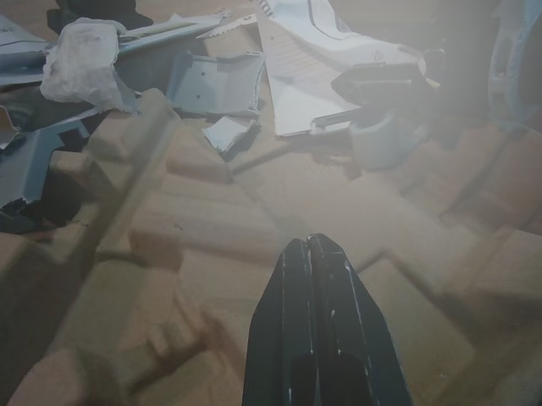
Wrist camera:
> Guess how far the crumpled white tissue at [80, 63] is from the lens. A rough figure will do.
21 centimeters.
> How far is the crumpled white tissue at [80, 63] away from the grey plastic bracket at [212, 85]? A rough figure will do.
9 centimeters.
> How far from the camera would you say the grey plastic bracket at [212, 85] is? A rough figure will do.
27 centimeters.
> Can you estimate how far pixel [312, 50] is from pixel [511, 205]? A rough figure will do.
16 centimeters.
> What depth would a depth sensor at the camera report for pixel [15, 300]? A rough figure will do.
13 centimeters.
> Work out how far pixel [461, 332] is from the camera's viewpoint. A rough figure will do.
16 centimeters.
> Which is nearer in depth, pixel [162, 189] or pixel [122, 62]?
Pixel [162, 189].
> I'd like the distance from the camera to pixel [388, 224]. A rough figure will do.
20 centimeters.
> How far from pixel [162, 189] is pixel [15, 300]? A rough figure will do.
8 centimeters.
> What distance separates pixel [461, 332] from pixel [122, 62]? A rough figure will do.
26 centimeters.
